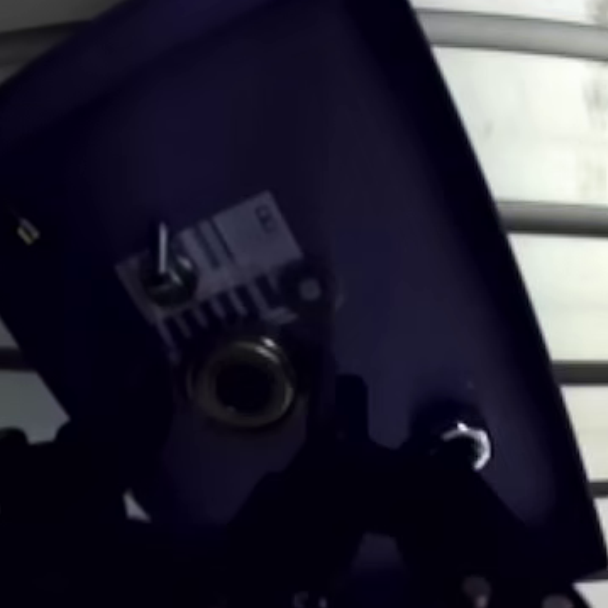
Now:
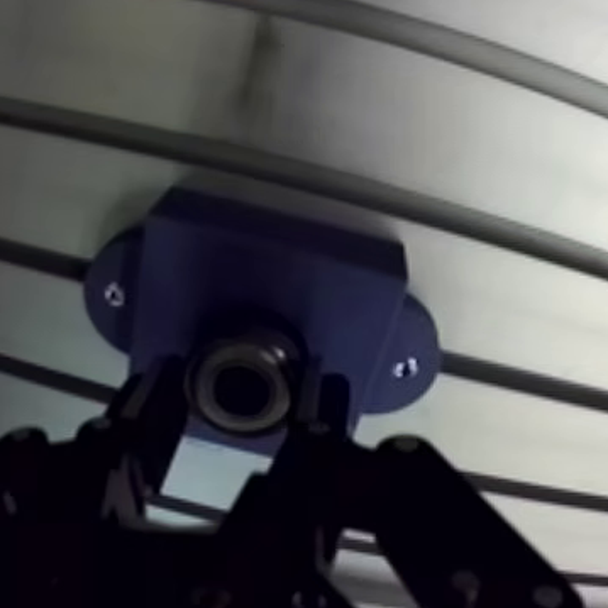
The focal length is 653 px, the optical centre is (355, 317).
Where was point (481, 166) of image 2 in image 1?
out of view
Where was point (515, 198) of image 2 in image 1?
out of view
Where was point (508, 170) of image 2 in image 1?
out of view
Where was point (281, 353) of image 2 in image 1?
moved
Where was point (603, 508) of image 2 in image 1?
hidden
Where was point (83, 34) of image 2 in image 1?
out of view
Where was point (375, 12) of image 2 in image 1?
out of view
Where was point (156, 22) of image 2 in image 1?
out of view
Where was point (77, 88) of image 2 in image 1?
out of view
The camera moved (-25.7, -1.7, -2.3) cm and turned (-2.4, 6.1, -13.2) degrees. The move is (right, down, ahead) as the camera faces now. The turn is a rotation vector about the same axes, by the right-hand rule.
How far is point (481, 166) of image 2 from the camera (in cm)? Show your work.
Match in image 1: out of view, so can't triangulate
Depth by eye ≈ 18.6 cm
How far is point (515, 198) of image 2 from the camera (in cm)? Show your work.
Match in image 1: out of view, so can't triangulate
Depth by eye ≈ 19.0 cm
